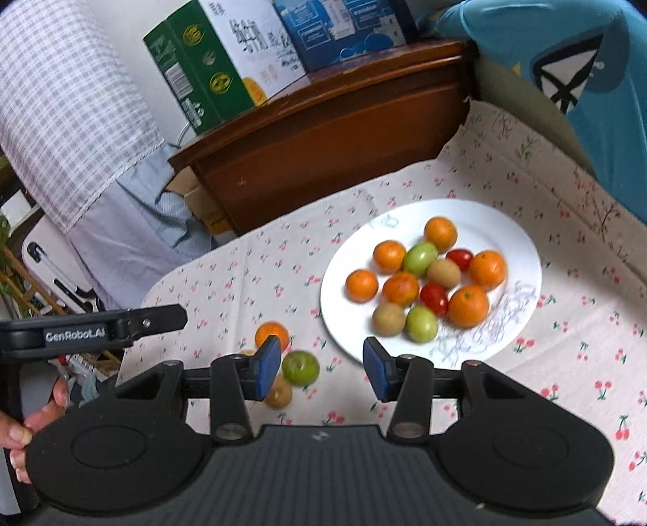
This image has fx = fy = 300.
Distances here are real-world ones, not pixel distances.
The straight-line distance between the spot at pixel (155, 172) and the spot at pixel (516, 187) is 28.2 in.
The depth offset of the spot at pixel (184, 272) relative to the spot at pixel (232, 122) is 3.4 in.
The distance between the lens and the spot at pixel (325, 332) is 10.7 in.
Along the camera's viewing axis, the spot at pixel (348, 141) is 16.0 in out.
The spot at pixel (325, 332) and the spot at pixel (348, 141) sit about 11.0 in from each other.
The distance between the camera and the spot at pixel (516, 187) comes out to 10.5 in.
